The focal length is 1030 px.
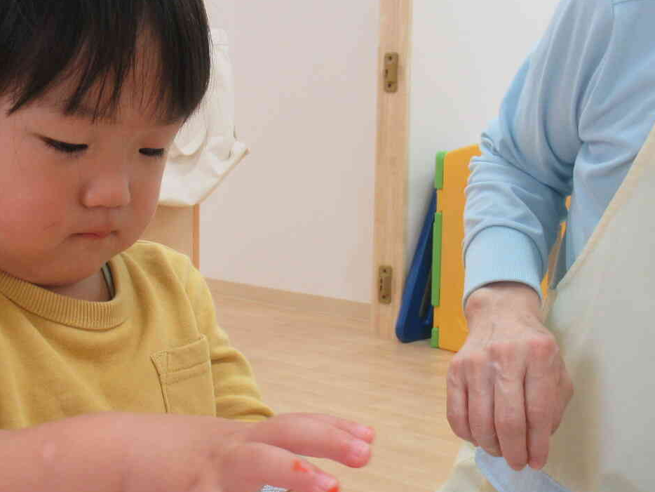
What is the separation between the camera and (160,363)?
2.68 ft

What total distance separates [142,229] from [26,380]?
0.14 meters

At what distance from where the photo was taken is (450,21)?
3920mm

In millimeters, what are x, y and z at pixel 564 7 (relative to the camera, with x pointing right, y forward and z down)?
(233, 1008, -234)

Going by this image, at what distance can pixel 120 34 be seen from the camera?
2.16 feet

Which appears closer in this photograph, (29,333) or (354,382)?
(29,333)

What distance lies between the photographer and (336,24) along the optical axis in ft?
13.5

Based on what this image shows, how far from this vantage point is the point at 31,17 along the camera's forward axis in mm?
643

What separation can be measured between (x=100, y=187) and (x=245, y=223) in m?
3.93

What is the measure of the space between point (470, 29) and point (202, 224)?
157cm

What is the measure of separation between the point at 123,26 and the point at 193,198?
2239mm

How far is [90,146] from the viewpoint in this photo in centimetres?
66

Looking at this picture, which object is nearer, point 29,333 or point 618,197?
point 29,333

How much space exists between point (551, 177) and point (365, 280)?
3016 millimetres

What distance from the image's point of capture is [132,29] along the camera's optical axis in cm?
67

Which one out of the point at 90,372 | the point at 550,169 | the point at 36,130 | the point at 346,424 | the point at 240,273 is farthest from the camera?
the point at 240,273

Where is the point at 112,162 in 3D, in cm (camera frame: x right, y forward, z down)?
(-14, 67, -5)

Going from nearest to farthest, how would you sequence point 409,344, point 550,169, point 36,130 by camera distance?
point 36,130 → point 550,169 → point 409,344

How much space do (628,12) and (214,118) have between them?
7.08 ft

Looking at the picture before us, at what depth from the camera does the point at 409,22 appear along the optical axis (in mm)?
3748

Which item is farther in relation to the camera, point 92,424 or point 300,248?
point 300,248

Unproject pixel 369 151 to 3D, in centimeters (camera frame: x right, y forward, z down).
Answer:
(17, 403, -37)

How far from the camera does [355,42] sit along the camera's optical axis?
4039 mm
